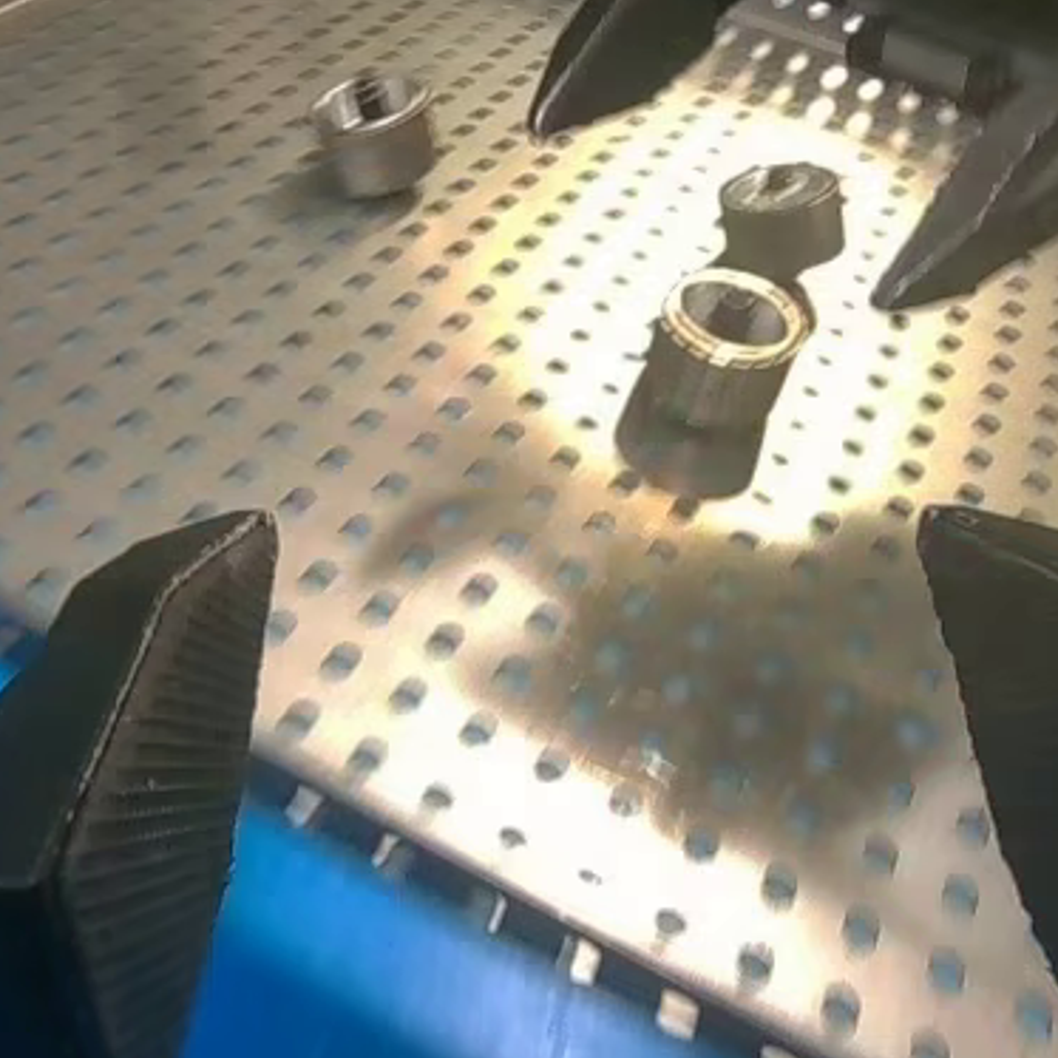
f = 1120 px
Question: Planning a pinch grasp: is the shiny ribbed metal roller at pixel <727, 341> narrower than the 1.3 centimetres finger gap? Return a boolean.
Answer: False

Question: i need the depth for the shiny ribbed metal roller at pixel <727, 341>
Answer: 26.4 centimetres.

